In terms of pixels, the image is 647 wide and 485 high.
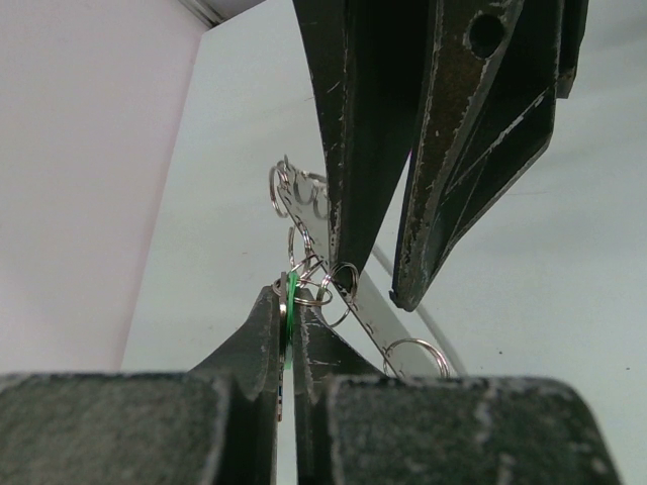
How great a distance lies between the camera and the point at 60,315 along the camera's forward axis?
61.6cm

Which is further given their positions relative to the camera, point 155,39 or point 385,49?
point 155,39

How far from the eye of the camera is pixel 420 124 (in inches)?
4.73

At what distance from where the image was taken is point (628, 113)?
0.394 metres

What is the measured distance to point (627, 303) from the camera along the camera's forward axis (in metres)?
0.352

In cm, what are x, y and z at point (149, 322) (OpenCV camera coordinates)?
(-27.9, 12.8, 67.5)

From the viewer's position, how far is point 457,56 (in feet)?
0.354

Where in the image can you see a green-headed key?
(291, 291)

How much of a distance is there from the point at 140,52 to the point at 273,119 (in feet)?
1.011

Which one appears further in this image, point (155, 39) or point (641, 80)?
point (155, 39)

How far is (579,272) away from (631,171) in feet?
0.312

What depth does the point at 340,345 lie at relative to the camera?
96mm

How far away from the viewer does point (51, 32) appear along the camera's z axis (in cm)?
62.3

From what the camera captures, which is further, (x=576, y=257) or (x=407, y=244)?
(x=576, y=257)

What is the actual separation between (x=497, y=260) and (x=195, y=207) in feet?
1.548

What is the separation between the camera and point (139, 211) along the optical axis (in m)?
0.731

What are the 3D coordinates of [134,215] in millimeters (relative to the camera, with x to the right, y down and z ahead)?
(-325, -46, 726)

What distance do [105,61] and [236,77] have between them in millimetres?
216
